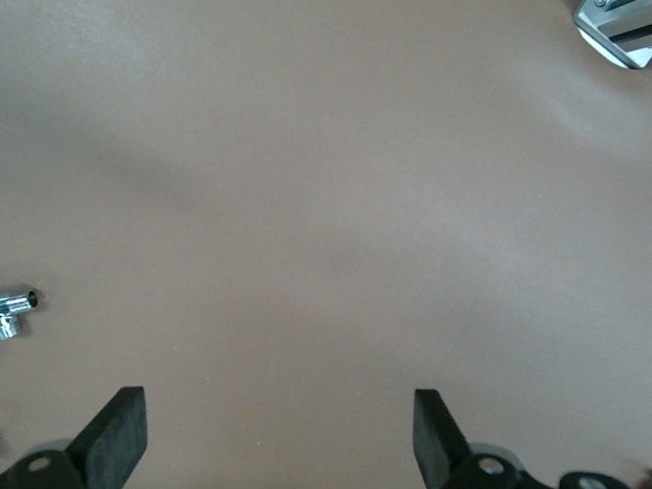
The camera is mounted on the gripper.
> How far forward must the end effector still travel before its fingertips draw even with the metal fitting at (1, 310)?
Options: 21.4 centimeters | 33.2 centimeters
21.4 centimeters
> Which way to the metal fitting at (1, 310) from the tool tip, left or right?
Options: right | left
left
